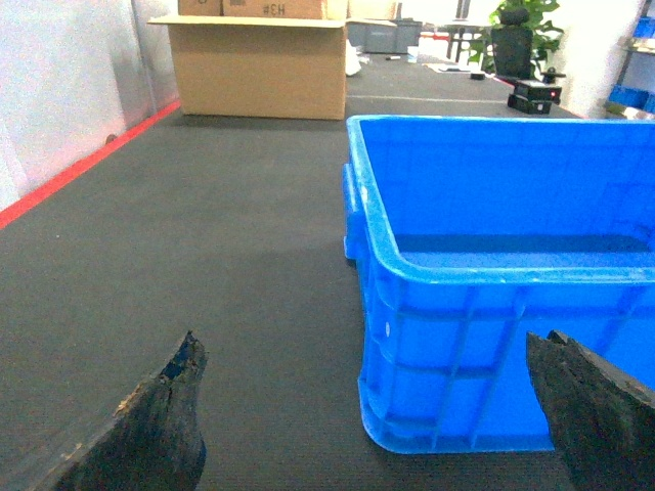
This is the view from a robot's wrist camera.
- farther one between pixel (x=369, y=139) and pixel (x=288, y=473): pixel (x=369, y=139)
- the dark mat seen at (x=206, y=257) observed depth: 53 cm
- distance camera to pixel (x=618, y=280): 21 cm
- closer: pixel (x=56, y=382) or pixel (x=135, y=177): pixel (x=56, y=382)
